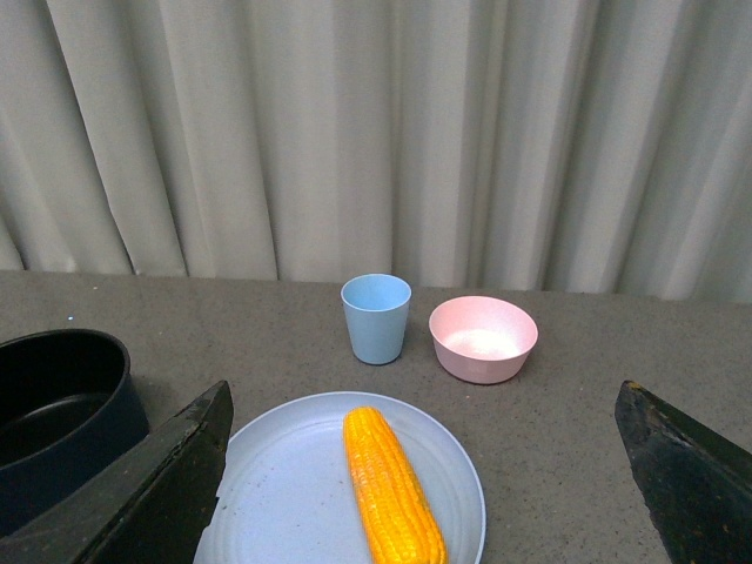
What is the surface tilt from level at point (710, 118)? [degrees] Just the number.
87
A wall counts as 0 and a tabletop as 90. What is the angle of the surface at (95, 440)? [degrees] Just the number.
7
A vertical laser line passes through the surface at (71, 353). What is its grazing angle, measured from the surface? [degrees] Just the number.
2
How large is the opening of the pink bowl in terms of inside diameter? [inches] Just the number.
4.4
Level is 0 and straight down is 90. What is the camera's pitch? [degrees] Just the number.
30
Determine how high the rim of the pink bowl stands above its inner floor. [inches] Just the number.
1.8
